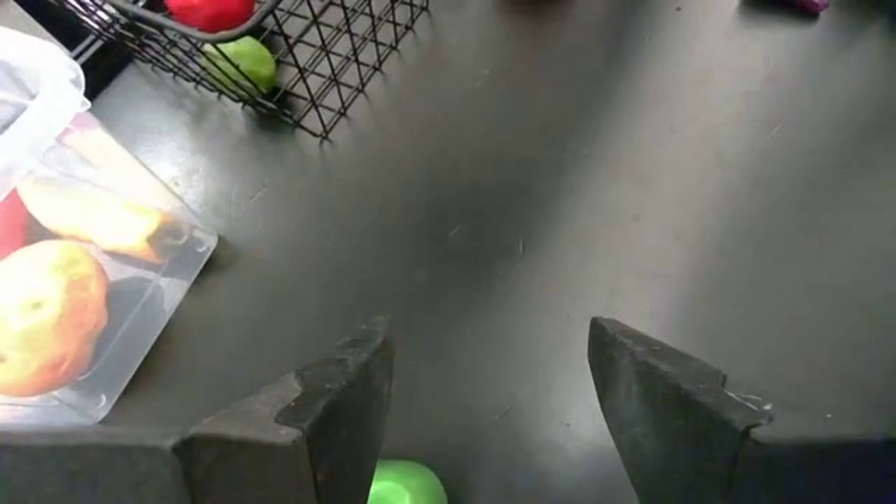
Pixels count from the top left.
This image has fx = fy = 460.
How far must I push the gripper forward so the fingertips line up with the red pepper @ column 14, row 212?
3.6 inches

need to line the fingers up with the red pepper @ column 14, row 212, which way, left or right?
left

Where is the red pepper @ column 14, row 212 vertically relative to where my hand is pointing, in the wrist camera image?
up: 0.3 inches

